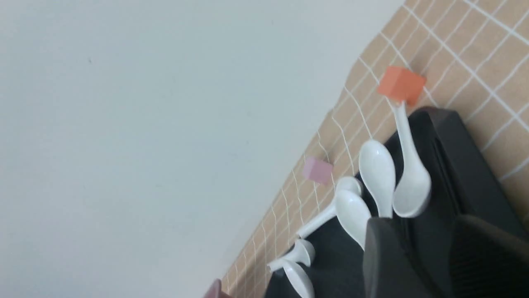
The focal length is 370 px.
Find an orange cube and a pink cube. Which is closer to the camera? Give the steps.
Orange cube: at (403, 83), depth ≈ 42.3 cm
Pink cube: at (318, 169), depth ≈ 58.1 cm
Compare the depths: 42.3 < 58.1
Answer: orange cube
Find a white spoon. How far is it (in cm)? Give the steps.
Position in the image: (375, 160)
Endpoints: (363, 181), (395, 176)
Apparent span = sqrt((395 - 363)^2 + (181 - 176)^2) = 32 px
True span ≈ 3.7 cm
Depth = focal length * true span / apparent span = 370 * 3.7 / 32 = 42.8 cm
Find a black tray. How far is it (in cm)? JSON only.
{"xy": [467, 193], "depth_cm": 28.4}
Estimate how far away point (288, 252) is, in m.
0.59
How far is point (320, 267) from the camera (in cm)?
50.6
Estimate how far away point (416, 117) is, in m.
0.40
